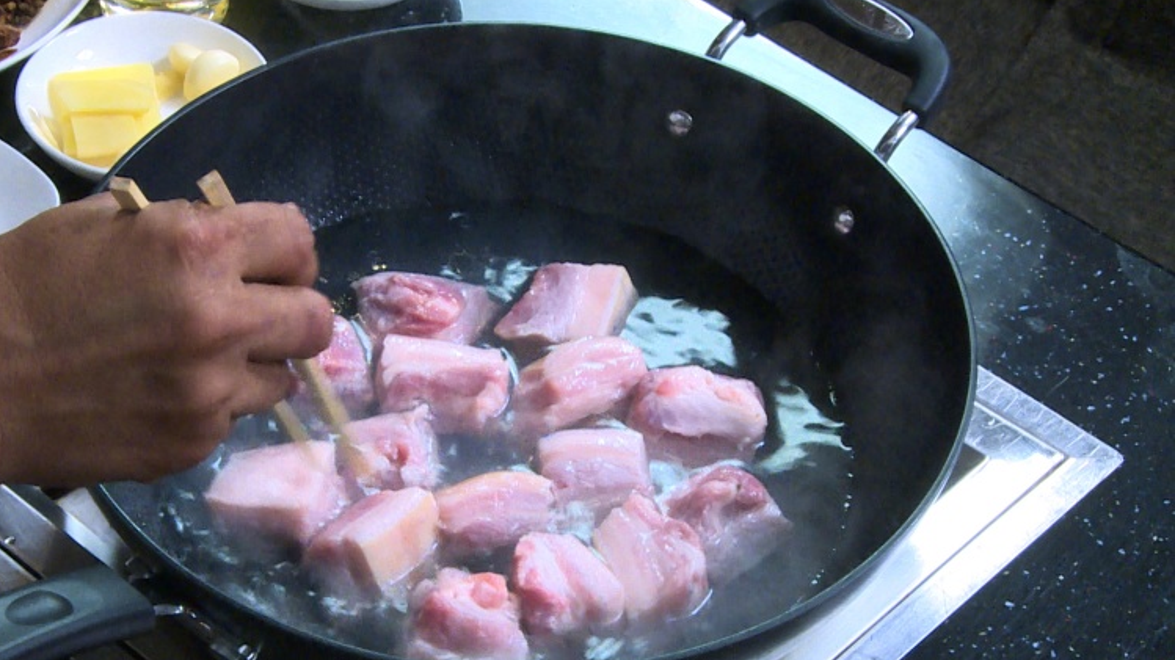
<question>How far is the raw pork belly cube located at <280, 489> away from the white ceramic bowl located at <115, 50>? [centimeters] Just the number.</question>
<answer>25.9</answer>
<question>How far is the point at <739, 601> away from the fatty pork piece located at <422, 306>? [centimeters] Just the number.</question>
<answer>16.7</answer>
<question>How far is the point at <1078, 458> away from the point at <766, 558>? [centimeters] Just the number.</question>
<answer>13.3</answer>
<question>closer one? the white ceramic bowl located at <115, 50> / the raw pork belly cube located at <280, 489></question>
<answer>raw pork belly cube</answer>
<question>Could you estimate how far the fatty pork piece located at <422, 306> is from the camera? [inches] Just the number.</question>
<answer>26.4</answer>
